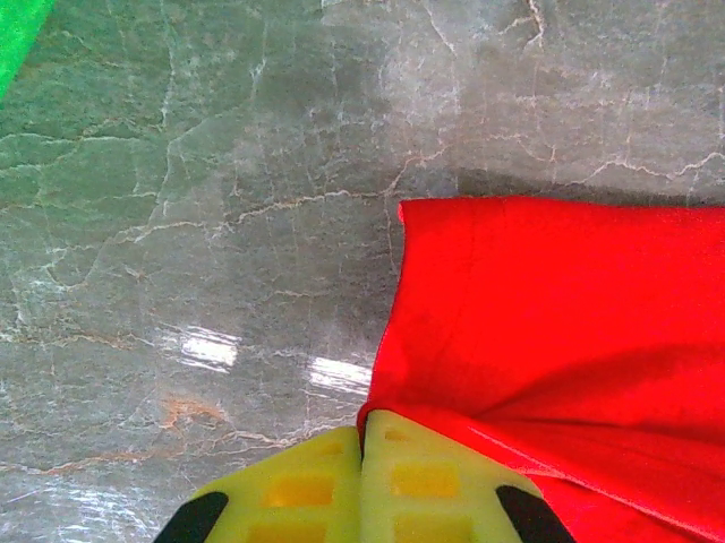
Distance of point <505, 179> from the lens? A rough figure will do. ~113mm
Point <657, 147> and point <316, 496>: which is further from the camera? point <657, 147>
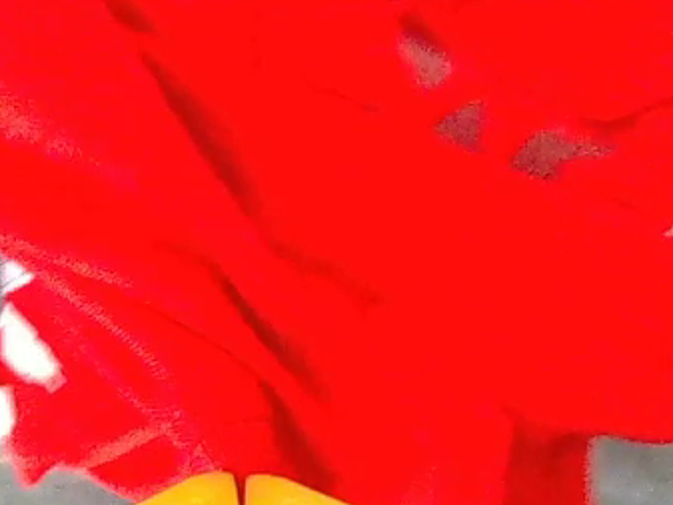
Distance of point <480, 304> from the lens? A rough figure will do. ~279mm
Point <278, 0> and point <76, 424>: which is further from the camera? point <278, 0>
